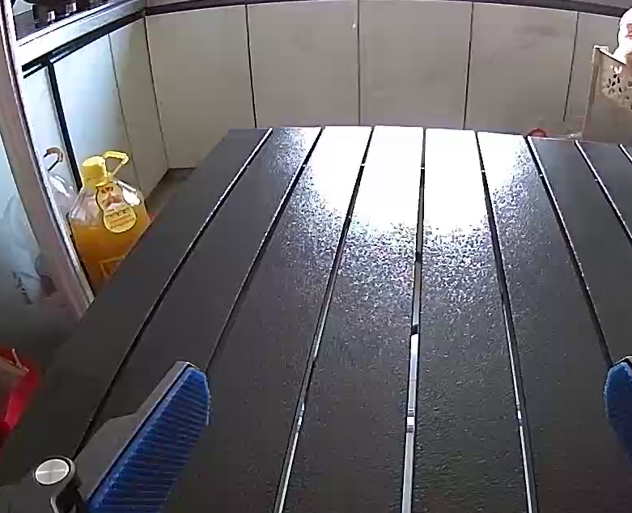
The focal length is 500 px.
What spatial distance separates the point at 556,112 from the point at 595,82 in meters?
0.77

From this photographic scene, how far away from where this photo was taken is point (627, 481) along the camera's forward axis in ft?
0.64

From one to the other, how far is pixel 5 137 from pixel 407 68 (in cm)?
135.1

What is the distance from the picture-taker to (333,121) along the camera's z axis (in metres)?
1.80

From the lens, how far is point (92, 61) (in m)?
1.33

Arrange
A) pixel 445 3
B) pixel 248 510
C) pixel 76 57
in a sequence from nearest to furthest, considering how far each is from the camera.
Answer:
pixel 248 510
pixel 76 57
pixel 445 3

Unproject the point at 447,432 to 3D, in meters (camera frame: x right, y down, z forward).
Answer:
(0.066, 0.092, 0.241)

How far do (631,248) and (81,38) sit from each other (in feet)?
4.82

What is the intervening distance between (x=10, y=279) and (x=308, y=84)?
3.917ft

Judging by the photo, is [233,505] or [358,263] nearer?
[233,505]

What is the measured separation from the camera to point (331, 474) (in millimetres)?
229

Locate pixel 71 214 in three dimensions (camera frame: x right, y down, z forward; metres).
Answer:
(-0.502, -0.077, 0.926)

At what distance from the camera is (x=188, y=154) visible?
1943mm

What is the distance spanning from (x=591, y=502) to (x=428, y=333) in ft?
0.47

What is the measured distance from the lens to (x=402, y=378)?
0.28 m

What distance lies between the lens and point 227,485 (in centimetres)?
22.8

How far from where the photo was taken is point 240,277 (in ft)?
1.18

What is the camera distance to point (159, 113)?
1845 mm

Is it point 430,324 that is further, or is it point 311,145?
point 311,145

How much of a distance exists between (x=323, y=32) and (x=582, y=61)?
950mm

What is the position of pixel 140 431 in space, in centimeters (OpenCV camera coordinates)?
(-3.5, 3.3, 8.7)

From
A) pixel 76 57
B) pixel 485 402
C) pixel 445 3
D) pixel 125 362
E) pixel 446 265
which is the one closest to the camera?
pixel 485 402

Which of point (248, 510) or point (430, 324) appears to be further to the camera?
point (430, 324)
